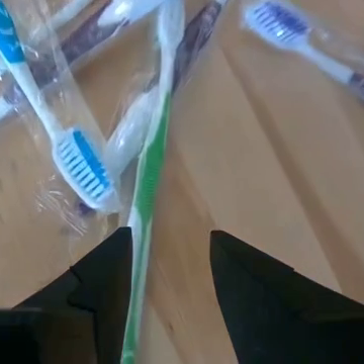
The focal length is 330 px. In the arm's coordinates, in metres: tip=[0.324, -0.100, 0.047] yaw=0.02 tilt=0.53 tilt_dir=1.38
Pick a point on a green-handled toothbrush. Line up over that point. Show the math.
Green-handled toothbrush: at (148, 173)
Going straight down, the gripper lands at: (154, 241)
Offset right in the image ≈ -0.003 m
Offset up in the image ≈ 0.030 m
Image right, in the arm's axes = (cos(yaw), sin(yaw)) = (cos(0.02), sin(0.02)) = (1.000, 0.020)
Image up, in the arm's axes = (-sin(yaw), cos(yaw)) = (-0.020, 1.000)
Move = offset right * image right + offset up * image up = -0.003 * (1.000, 0.020) + 0.030 * (-0.020, 1.000) = (-0.004, 0.030) m
Goal = tip + move = (0.324, -0.100) + (-0.004, 0.030) = (0.320, -0.070) m
Length of the move = sqrt((-0.004)^2 + 0.030^2) = 0.030 m
Lined up before the move (within 0.02 m)? 0.030 >= 0.02, so no
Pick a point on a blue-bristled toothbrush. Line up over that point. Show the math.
Blue-bristled toothbrush: at (81, 166)
Going straight down, the gripper lands at: (154, 241)
Offset right in the image ≈ -0.032 m
Offset up in the image ≈ 0.031 m
Image right, in the arm's axes = (cos(yaw), sin(yaw)) = (cos(0.02), sin(0.02)) = (1.000, 0.020)
Image up, in the arm's axes = (-sin(yaw), cos(yaw)) = (-0.020, 1.000)
Move = offset right * image right + offset up * image up = -0.032 * (1.000, 0.020) + 0.031 * (-0.020, 1.000) = (-0.033, 0.030) m
Goal = tip + move = (0.324, -0.100) + (-0.033, 0.030) = (0.291, -0.070) m
Length of the move = sqrt((-0.033)^2 + 0.030^2) = 0.045 m
Lined up before the move (within 0.02 m)? 0.045 >= 0.02, so no
